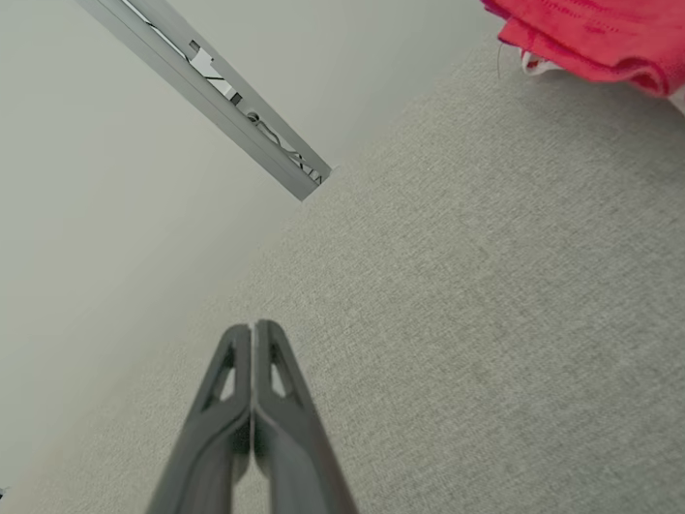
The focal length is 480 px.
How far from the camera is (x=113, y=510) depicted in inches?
12.01

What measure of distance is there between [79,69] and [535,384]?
2.135ft

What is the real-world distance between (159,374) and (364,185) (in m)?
0.241

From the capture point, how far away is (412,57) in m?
0.671

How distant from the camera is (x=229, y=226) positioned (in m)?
0.741

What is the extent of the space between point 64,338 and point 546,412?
2.745ft

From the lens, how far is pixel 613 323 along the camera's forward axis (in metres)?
0.176

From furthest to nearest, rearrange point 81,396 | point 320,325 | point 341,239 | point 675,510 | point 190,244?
point 81,396, point 190,244, point 341,239, point 320,325, point 675,510

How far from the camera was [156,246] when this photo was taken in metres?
0.731

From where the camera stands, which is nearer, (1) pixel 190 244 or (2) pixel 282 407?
(2) pixel 282 407

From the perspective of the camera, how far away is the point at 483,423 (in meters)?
0.179

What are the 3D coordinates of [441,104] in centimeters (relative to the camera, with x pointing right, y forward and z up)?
(6.7, 36.5, 10.7)

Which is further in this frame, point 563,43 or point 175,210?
point 175,210

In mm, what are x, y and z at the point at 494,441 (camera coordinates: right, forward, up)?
(51, 172, -64)

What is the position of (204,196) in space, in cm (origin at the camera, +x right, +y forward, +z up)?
(-20.9, 70.8, 9.4)

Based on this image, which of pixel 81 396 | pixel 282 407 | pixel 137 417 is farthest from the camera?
pixel 81 396

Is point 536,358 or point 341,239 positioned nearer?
point 536,358

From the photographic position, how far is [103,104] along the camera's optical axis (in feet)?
2.022

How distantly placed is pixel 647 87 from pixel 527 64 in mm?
113

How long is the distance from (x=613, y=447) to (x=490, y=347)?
0.179ft

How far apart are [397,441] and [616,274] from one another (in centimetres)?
9.9

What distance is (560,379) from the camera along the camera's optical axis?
0.569ft

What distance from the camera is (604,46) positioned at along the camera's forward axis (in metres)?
0.206
